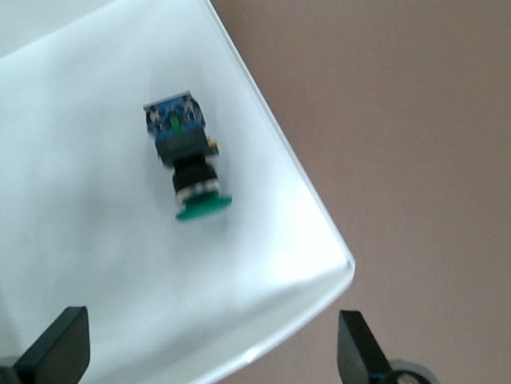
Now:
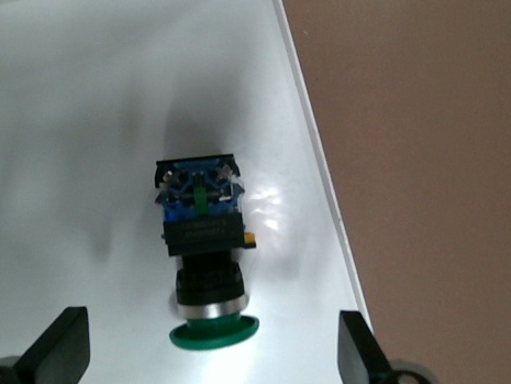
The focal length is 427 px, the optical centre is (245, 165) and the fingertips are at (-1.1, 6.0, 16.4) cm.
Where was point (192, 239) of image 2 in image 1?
[174, 148]
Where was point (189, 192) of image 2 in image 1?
[167, 121]
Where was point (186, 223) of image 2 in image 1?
[168, 139]
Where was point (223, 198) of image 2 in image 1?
[189, 120]
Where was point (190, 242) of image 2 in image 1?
[173, 150]
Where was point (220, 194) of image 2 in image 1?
[187, 118]
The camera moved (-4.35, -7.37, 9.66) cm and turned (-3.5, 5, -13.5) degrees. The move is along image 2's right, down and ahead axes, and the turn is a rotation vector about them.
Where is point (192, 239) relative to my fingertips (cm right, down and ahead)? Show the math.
Match in image 1: (174, 148)
Lens distortion: small
Without the rotation = (174, 148) rotated by (3.5, -5, 13.5) degrees = (144, 100)
Disparity in y = 100 − 239 = -139 px
Pixels from centre = 100 − 165 = -65 px
Depth = (focal length × move down − pixels from centre × move ahead) / disparity = (427 × (-7.37) − (-65) × 9.66) / (-139) = (-3146.99 − (-627.9)) / (-139) = -2519.09 / (-139) = 18.1 cm
Right of the camera = (x − centre x) × depth / focal length = (192 − 245) × 18.1 / 427 = -2.2 cm
Down from the camera = (y − centre y) × depth / focal length = (239 − 165) × 18.1 / 427 = 3.1 cm
From the fingertips = (right, down, depth) − fingertips = (-2.2, 3.1, 18.1) − (-1.1, 6.0, 16.4) = (-1.1, -2.9, 1.7) cm
Between the fingers? no
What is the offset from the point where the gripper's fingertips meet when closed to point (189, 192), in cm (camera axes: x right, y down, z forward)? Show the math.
Match in image 1: (167, 121)
Lens distortion: small
Without the rotation = (167, 121) rotated by (3.5, -5, 13.5) degrees = (143, 72)
Disparity in y = 72 − 192 = -120 px
Pixels from centre = 72 − 165 = -93 px
Depth = (focal length × move down − pixels from centre × move ahead) / disparity = (427 × (-7.37) − (-93) × 9.66) / (-120) = (-3146.99 − (-898.38)) / (-120) = -2248.61 / (-120) = 18.7 cm
Right of the camera = (x − centre x) × depth / focal length = (189 − 245) × 18.7 / 427 = -2.5 cm
Down from the camera = (y − centre y) × depth / focal length = (192 − 165) × 18.7 / 427 = 1.2 cm
From the fingertips = (right, down, depth) − fingertips = (-2.5, 1.2, 18.7) − (-1.1, 6.0, 16.4) = (-1.4, -4.8, 2.3) cm
Between the fingers? no
